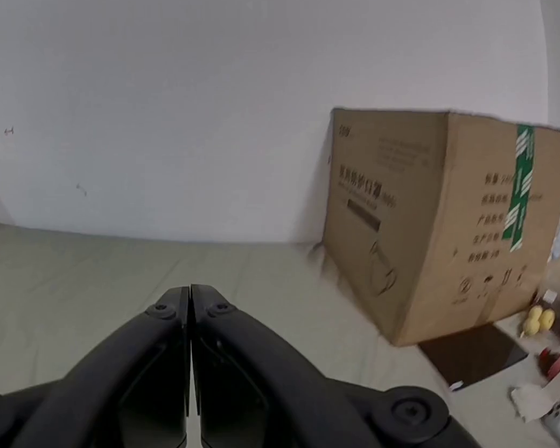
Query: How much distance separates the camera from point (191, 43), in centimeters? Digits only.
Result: 86.6
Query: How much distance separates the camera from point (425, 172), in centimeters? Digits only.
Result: 58.5
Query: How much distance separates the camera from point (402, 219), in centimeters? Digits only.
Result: 67.4
